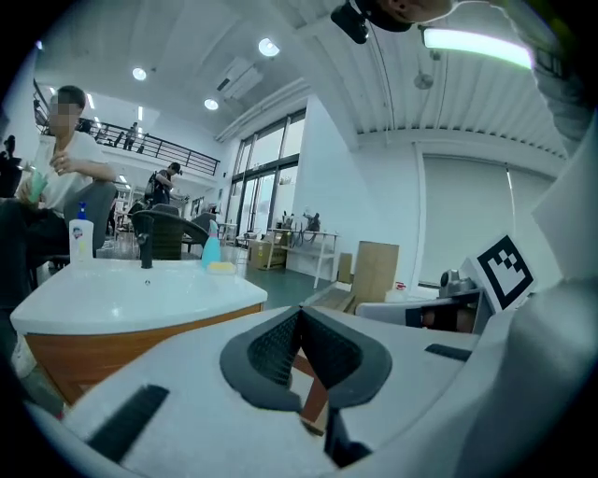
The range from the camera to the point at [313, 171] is 2.71 metres.
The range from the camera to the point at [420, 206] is 1.64 metres.
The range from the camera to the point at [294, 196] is 2.92 metres.
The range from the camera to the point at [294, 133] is 3.52 metres.
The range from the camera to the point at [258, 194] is 4.09 metres.
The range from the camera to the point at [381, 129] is 1.87 metres.
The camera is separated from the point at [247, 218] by 4.28 metres.
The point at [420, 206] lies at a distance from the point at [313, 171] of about 2.02 metres.
